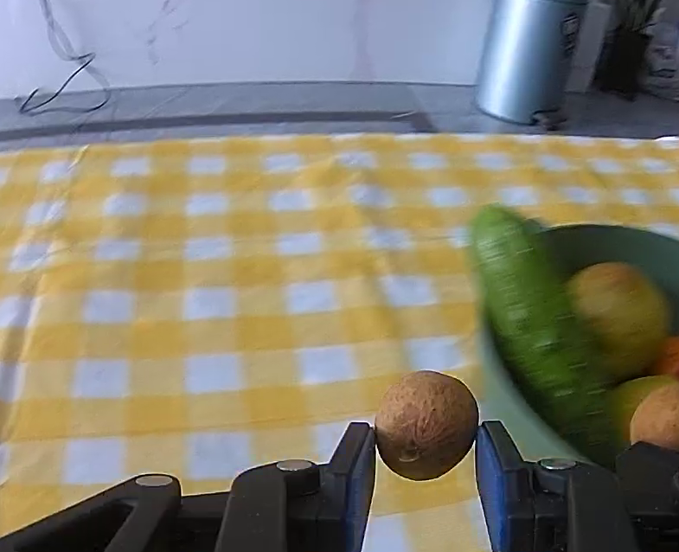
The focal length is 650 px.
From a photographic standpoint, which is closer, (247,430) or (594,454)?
(594,454)

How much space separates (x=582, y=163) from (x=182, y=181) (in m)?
0.37

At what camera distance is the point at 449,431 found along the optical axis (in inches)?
5.78

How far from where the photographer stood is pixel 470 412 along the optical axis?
15.1 cm

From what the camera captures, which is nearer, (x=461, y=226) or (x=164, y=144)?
(x=461, y=226)

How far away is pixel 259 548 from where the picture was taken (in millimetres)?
79

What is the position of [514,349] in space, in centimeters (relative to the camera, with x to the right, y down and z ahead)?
(7.1, 3.0, 25.6)

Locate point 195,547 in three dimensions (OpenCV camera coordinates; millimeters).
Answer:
(-24, 43, 96)

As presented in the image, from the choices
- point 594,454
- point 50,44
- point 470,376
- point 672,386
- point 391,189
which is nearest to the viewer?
point 594,454

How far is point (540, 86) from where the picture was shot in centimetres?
159.1

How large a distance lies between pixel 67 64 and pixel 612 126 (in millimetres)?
1541

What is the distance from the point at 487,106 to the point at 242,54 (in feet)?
2.23

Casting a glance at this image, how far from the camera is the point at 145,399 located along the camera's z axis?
324 millimetres

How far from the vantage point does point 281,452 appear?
12.02 inches

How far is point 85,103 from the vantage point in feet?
5.06

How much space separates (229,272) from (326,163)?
160 mm

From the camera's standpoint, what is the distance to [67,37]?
1499 millimetres

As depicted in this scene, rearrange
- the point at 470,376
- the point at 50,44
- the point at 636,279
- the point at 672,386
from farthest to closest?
the point at 50,44, the point at 470,376, the point at 636,279, the point at 672,386

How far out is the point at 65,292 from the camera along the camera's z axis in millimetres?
382

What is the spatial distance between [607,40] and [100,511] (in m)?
2.16

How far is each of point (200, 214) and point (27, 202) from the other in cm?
14.4

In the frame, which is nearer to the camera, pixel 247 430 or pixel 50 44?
pixel 247 430

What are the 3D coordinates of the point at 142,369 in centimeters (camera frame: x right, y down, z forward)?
(-10.9, 5.0, 34.0)
